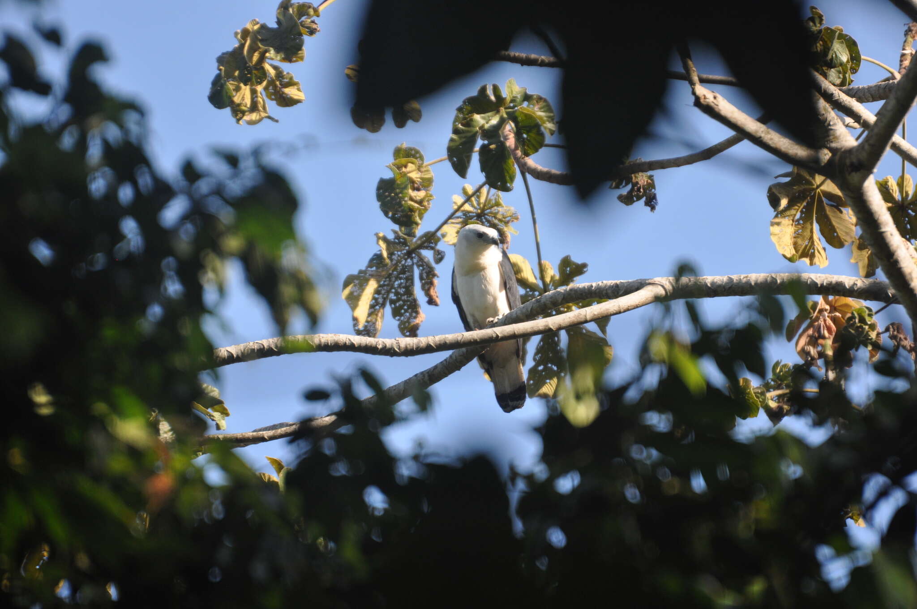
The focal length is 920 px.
Q: Find the depth of the leaf cluster at pixel x=398, y=252. I need it in m. Roughly is fine. Digits only.
A: 3.0
Q: Figure out whether the point at x=162, y=341 or the tree branch at pixel x=565, y=319 is nearer the camera.
A: point at x=162, y=341
Q: What depth does the camera see the leaf stem at pixel x=535, y=229 at (m)? Roughly is fine. Digits only.
A: 2.5
Q: Of the point at x=405, y=166 and the point at x=610, y=163, is the latter farther from the camera? (yes/no)
A: No
Q: Find the distance between the point at x=176, y=255 and the camera. I need it in m. Roughly is fine. Digits only.
A: 1.2
Q: Give the 3D distance separating the leaf cluster at pixel x=398, y=252 and the tree branch at pixel x=565, y=319. I need it in m. Roughly is fine. Digits only.
A: 0.8
Q: In the actual world, the point at x=610, y=163 is how far from the leaf stem at pixel x=535, y=229 (m)? Roughly is fine. Digits only.
A: 1.5
